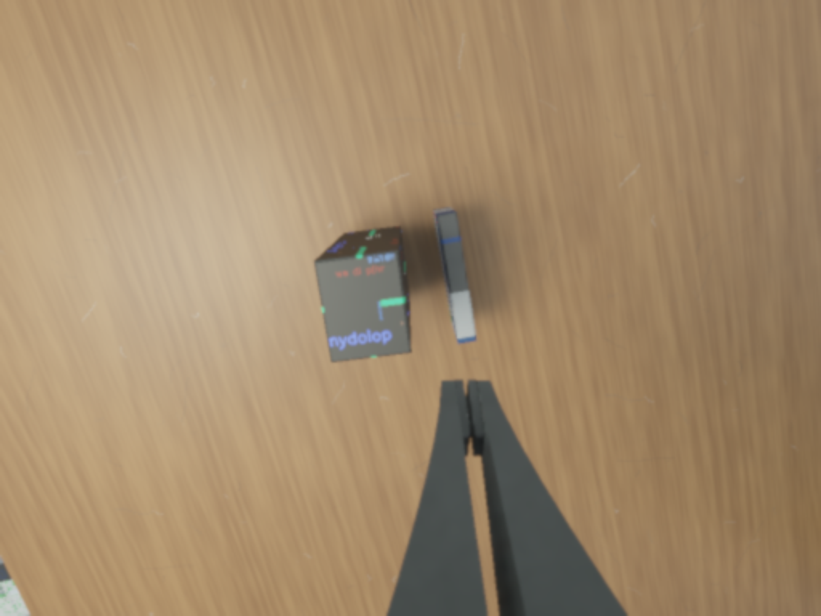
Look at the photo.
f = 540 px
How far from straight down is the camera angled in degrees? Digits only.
14
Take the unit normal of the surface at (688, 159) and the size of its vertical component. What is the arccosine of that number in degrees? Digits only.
0
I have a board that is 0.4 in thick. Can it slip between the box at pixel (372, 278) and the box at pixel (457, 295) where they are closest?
Yes.
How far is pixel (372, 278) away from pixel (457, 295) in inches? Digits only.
2.5
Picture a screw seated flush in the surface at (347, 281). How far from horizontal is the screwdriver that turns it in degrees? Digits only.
90
